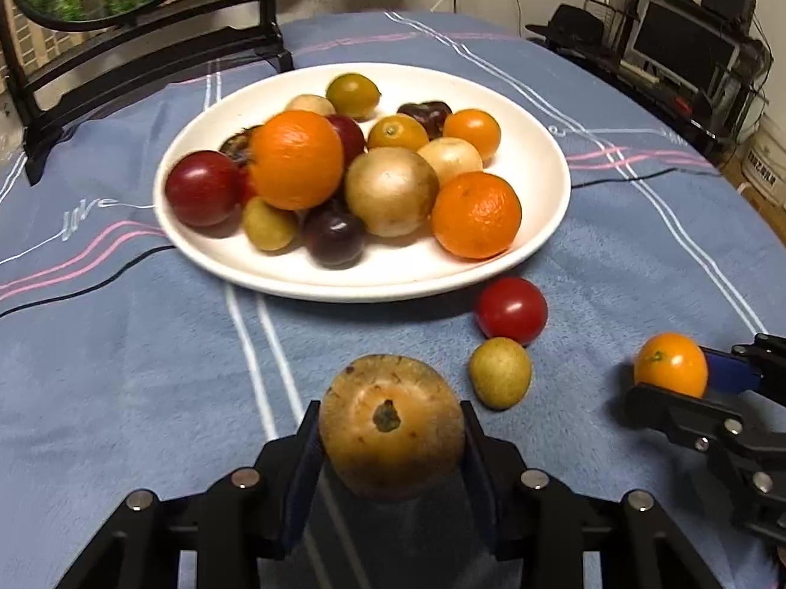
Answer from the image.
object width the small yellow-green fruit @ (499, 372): 2.5 cm
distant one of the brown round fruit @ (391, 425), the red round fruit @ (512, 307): the red round fruit
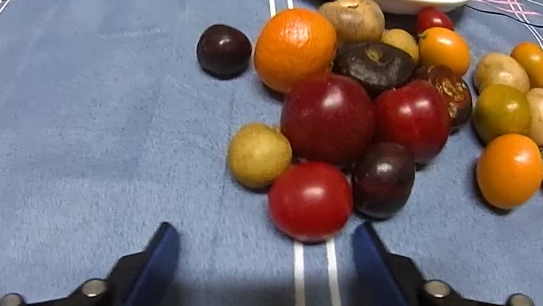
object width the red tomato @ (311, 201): 3.2 cm
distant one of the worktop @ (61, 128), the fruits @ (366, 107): the worktop
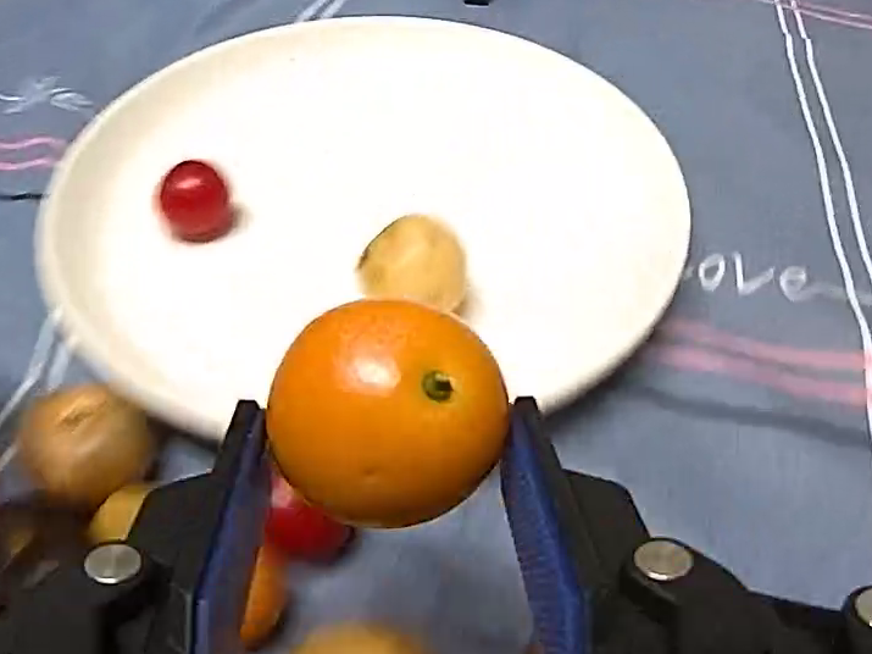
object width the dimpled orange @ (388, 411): 3.6 cm
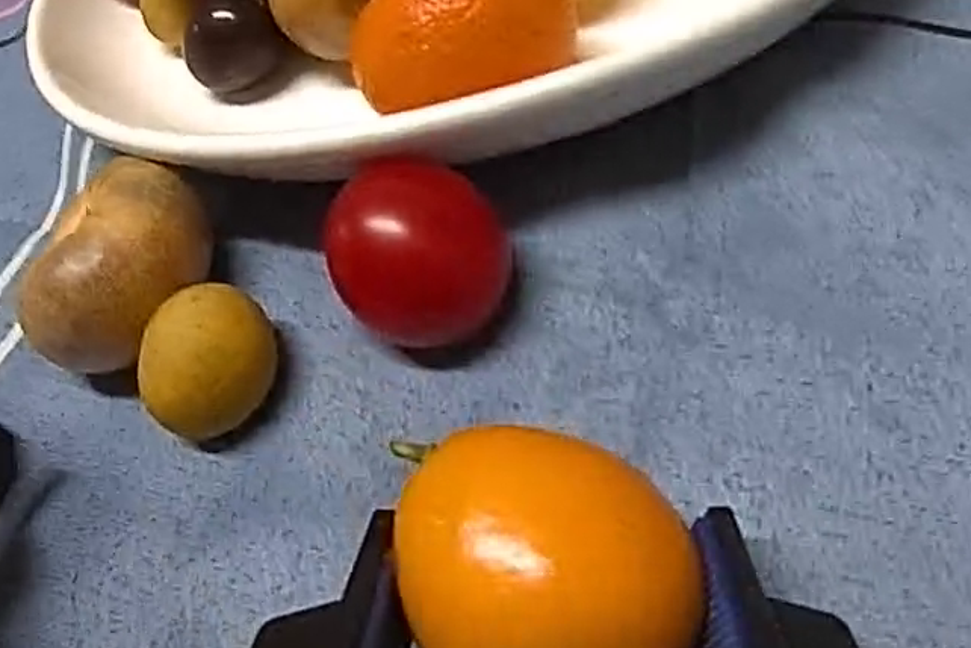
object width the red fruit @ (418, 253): 3.4 cm
